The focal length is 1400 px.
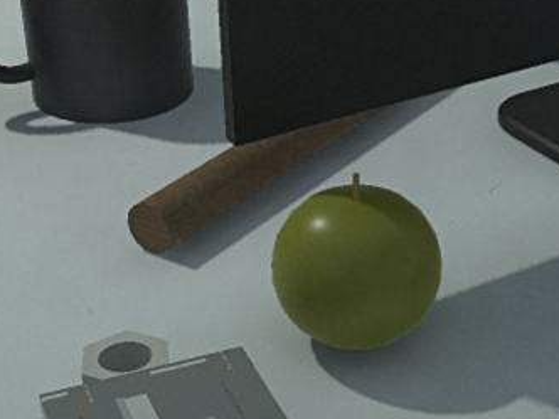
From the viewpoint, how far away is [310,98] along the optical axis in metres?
0.588

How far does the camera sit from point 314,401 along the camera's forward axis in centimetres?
54.3

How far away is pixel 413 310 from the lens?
54.6 cm

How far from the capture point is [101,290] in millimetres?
621

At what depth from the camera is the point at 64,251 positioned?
0.652 metres

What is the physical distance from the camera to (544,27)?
638 mm

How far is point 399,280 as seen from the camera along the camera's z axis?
21.18 inches
